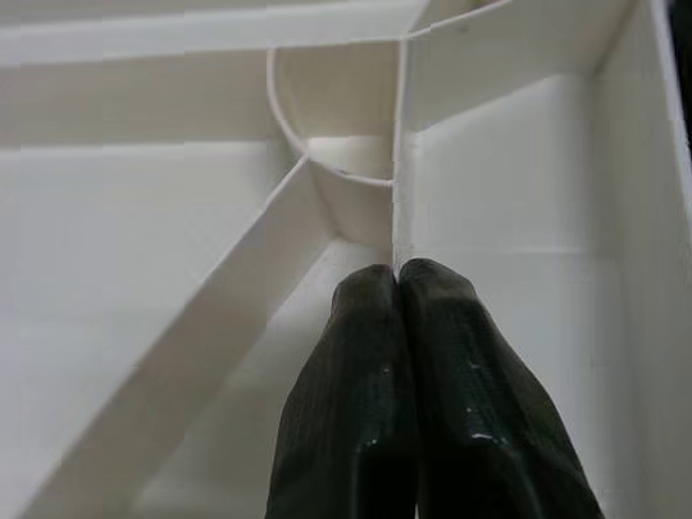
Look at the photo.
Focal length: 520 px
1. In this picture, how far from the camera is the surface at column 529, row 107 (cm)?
about 15.6 centimeters
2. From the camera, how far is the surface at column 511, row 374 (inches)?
about 2.5 inches
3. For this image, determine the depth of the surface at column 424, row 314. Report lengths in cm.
about 7.2 centimeters
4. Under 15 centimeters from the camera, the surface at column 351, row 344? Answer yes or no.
yes
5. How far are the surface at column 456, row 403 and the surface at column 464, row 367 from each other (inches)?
about 0.2 inches
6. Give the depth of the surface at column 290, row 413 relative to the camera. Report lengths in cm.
about 6.8 centimeters
